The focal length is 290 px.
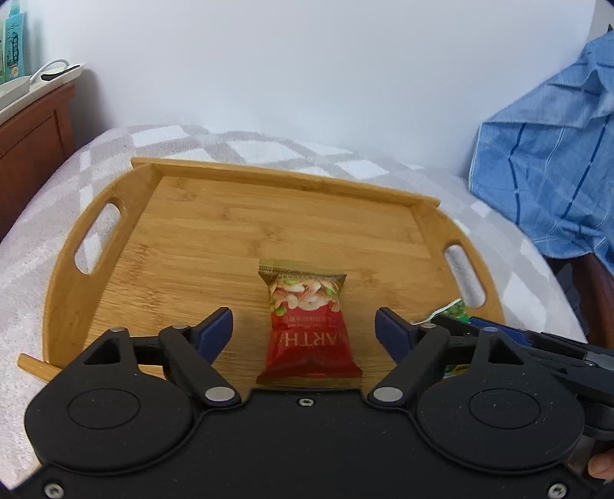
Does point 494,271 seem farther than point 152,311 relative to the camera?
Yes

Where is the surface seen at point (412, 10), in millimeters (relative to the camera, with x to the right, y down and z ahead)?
(180, -393, 341)

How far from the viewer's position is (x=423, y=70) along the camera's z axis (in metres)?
0.423

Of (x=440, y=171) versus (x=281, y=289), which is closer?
(x=281, y=289)

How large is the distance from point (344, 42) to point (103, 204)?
0.428 m

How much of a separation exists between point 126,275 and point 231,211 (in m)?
0.118

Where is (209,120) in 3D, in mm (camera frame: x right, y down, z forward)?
(-177, -225, 475)

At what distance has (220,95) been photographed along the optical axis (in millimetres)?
445

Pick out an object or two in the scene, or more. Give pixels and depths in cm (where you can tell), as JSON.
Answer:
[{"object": "green packet", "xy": [455, 309]}, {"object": "red nut snack packet", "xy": [309, 326], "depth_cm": 16.1}, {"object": "blue checked cloth", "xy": [549, 184], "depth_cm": 47.4}, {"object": "wooden tray", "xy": [215, 246], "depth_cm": 23.6}]

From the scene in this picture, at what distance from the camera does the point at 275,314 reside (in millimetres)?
171

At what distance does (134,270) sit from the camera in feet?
0.655

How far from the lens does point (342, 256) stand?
0.848ft

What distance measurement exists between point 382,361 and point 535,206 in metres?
0.486

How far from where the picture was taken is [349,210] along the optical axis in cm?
31.1

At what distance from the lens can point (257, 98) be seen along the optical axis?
1.498 ft

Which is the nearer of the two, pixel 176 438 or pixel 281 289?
pixel 176 438

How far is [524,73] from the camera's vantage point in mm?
391

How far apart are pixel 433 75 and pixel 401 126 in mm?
124
